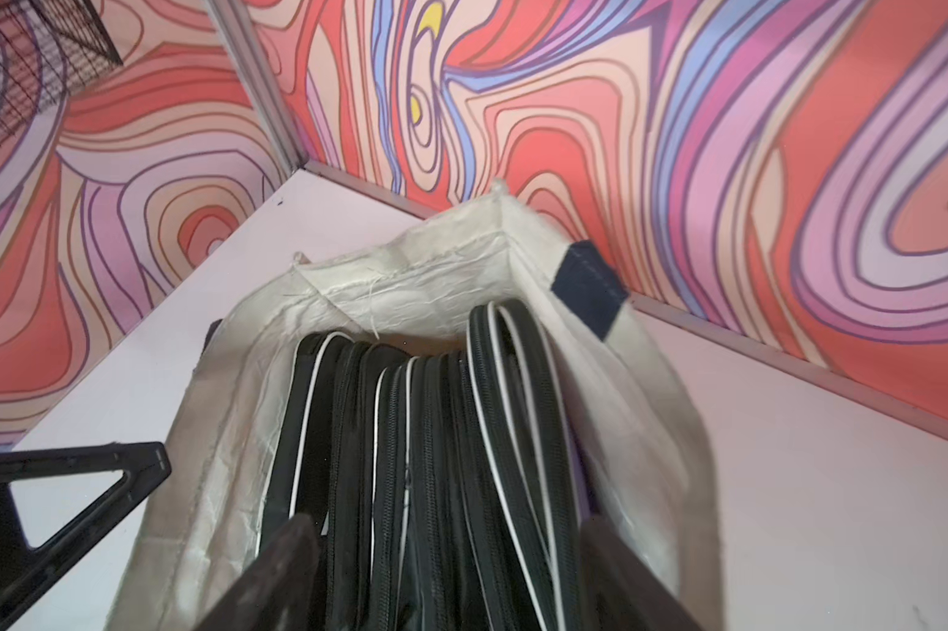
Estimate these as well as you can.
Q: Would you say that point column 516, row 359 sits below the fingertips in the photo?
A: No.
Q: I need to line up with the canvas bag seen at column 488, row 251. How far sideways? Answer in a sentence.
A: Seen from the wrist camera, the canvas bag is offset from the fingertips by 2.7 centimeters right.
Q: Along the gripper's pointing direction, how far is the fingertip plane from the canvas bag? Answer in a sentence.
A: The forward distance from the fingertips along the gripper's pointing direction to the canvas bag is 18.5 centimeters.
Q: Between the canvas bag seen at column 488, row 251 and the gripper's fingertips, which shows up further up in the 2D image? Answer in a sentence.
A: In the 2D image, the canvas bag seen at column 488, row 251 appears further up.
